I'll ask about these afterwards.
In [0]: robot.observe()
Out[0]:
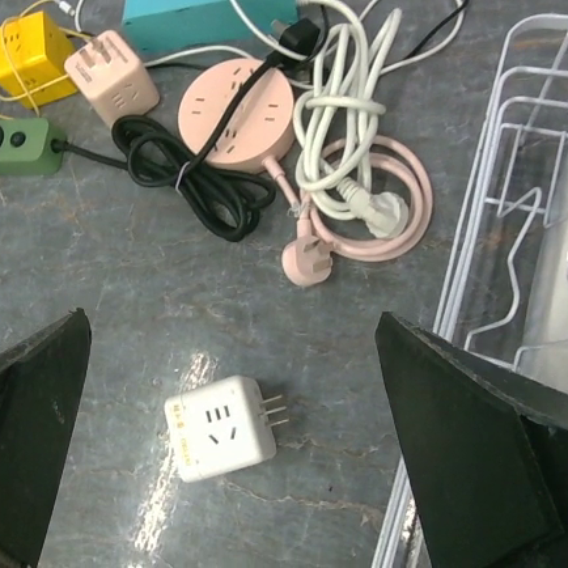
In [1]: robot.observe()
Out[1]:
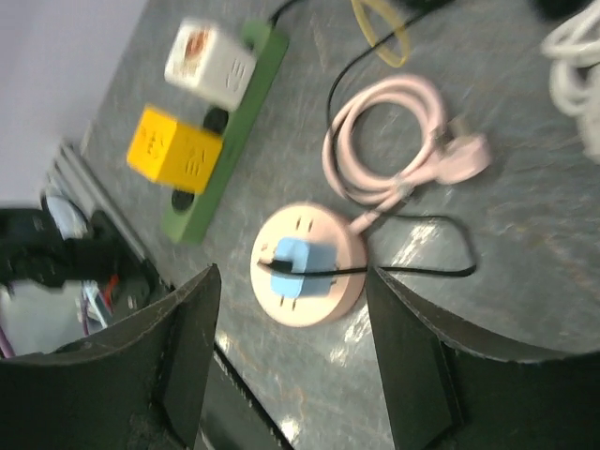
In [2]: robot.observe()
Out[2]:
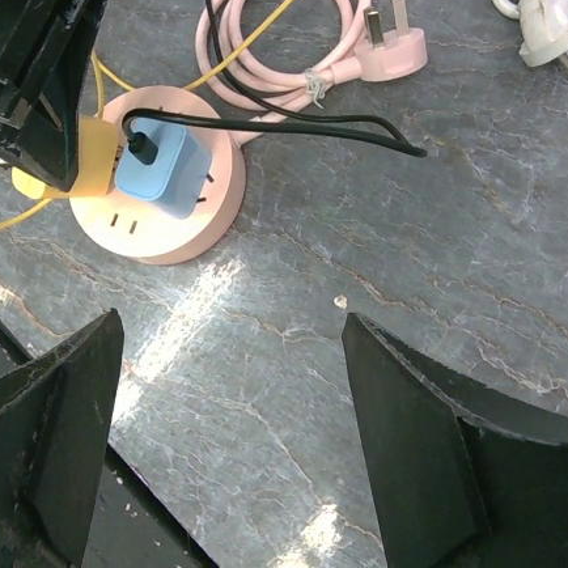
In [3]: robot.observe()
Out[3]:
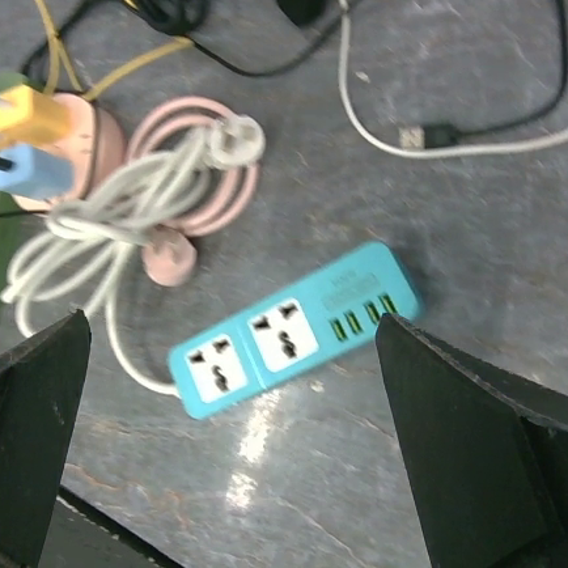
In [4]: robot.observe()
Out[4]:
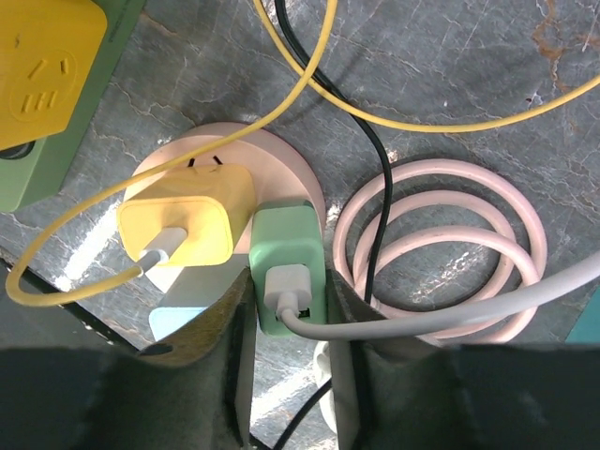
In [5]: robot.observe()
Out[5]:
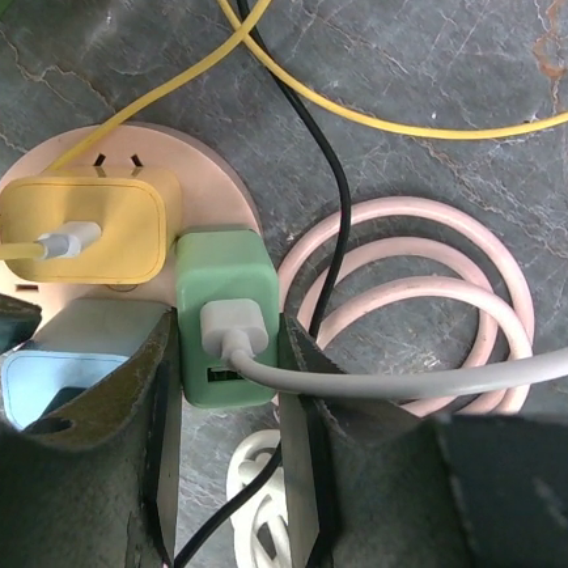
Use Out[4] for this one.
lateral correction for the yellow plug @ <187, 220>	Left
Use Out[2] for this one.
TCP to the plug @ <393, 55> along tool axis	6.5 in
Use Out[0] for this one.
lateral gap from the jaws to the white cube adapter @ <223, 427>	Left: 0.3 in
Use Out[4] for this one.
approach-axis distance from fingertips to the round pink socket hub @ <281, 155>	2.0 in
